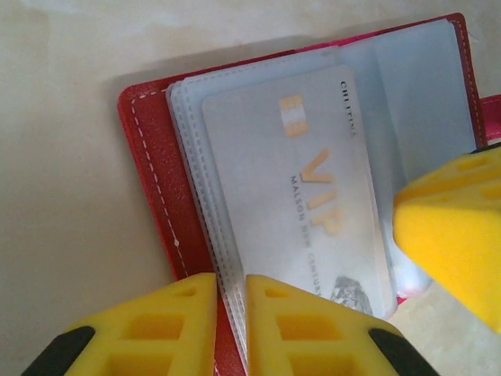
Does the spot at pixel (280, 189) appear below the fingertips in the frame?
No.
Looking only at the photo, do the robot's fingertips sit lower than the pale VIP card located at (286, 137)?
Yes.
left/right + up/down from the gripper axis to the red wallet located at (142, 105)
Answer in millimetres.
To line the gripper up with the red wallet located at (142, 105) in its own frame, it should move 22 mm to the left and 47 mm up.
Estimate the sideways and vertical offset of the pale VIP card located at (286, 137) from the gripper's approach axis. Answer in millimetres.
Go 15 mm to the right and 35 mm up.
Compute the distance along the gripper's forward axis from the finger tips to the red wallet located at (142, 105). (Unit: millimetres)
Roughly 14 mm.
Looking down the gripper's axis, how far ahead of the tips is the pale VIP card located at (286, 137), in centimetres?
2.2 cm or so.
